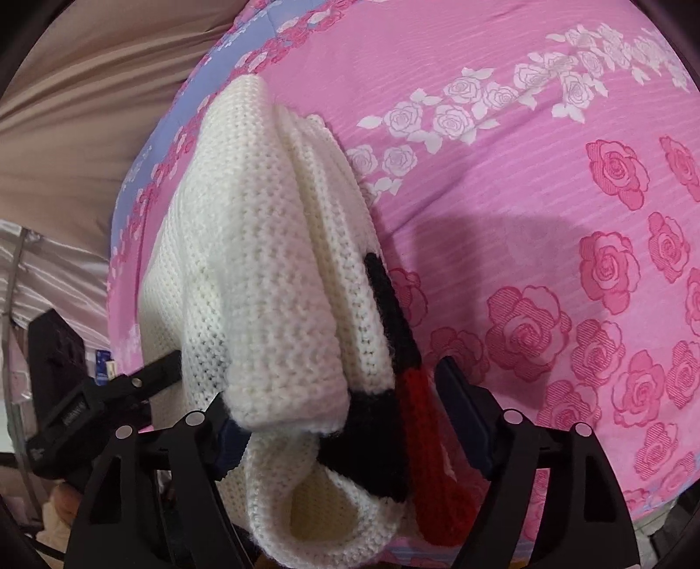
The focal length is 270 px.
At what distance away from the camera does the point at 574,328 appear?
80 millimetres

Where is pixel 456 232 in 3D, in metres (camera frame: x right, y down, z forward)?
(0.046, -0.027, 0.110)

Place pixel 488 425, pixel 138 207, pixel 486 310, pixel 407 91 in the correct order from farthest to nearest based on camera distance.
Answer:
pixel 138 207, pixel 407 91, pixel 486 310, pixel 488 425

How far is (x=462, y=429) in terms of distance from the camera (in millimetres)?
78

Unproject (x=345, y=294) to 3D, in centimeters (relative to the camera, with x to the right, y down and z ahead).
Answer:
(-0.2, 0.0, 8.7)

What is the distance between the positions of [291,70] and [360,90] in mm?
113

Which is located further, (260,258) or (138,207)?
(138,207)

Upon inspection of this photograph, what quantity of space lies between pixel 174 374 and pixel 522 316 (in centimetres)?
17.6

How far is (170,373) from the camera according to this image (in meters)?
0.123

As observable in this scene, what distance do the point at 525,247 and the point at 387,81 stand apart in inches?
5.13

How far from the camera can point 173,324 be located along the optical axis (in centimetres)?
13.0

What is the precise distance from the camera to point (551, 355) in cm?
8.5

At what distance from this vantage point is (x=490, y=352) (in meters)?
0.099

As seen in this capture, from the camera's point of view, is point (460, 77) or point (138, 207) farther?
point (138, 207)

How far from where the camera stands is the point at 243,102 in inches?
3.48

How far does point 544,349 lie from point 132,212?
2.355 ft

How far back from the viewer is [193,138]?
300mm

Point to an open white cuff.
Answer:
[324, 512]
